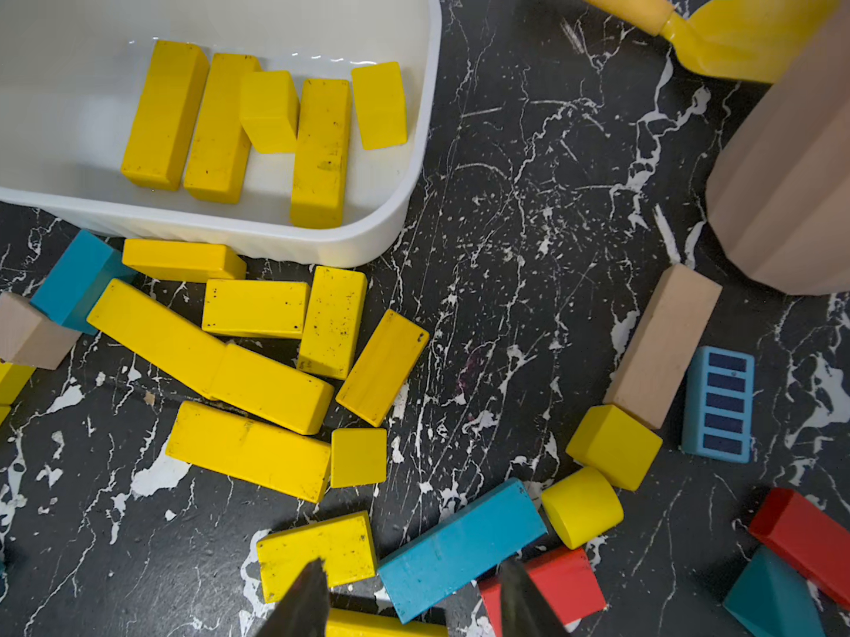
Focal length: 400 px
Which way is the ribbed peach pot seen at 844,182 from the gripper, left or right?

Right.

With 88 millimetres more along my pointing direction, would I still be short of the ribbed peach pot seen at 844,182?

Yes.

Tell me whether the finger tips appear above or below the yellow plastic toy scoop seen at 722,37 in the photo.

Below.

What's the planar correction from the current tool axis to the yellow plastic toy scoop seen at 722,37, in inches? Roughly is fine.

Right 8 inches, then up 6 inches.

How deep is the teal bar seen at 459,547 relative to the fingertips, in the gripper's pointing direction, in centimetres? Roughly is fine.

8 centimetres.

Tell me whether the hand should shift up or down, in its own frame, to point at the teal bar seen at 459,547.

Down.

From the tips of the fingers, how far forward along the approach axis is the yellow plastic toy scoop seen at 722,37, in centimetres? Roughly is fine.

26 centimetres.

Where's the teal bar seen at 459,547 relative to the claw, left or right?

Right.

